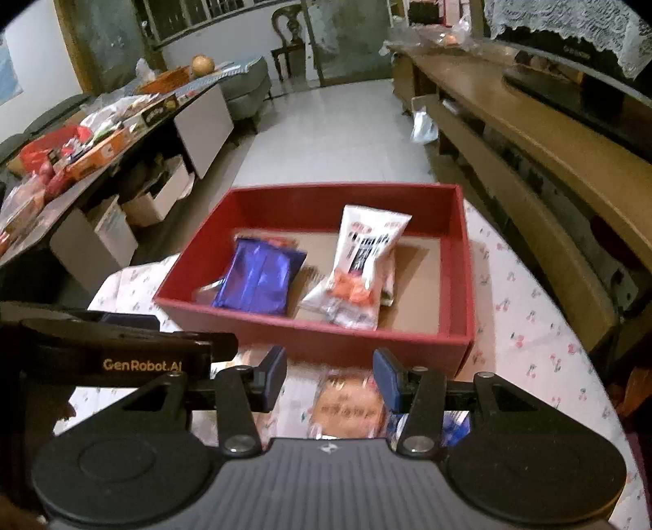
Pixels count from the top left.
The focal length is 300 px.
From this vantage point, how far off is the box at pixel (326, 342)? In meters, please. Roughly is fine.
0.22
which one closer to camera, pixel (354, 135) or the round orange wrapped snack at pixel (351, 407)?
round orange wrapped snack at pixel (351, 407)
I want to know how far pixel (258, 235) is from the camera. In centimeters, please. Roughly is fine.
37
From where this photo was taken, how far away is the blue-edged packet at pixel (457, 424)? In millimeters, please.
195
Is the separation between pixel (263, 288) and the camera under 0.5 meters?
yes
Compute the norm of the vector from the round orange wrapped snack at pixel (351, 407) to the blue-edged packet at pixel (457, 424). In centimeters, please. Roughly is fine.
8
